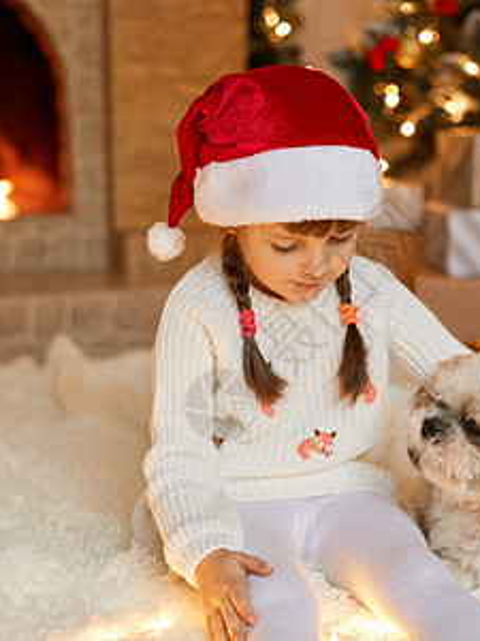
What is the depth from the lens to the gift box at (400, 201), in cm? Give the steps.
Edge pixels: (369, 223), (421, 223)
True size across the view ≈ 10.8 cm
Size in the image = 421 - 369 = 52 px
Focal length ≈ 1070 px
Depth = focal length × true size / size in the image = 1070 × 10.8 / 52 = 222.2 cm
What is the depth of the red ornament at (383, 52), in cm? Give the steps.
Edge pixels: (392, 36), (371, 69)
True size across the view ≈ 10.3 cm
Size in the image = √((392 - 371)² + (69 - 36)²) = 39 px
Depth = focal length × true size / size in the image = 1070 × 10.3 / 39 = 282.6 cm
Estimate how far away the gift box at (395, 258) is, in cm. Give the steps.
Edge pixels: (357, 250), (423, 250)
True size across the view ≈ 9.7 cm
Size in the image = 423 - 357 = 66 px
Depth = focal length × true size / size in the image = 1070 × 9.7 / 66 = 157.3 cm
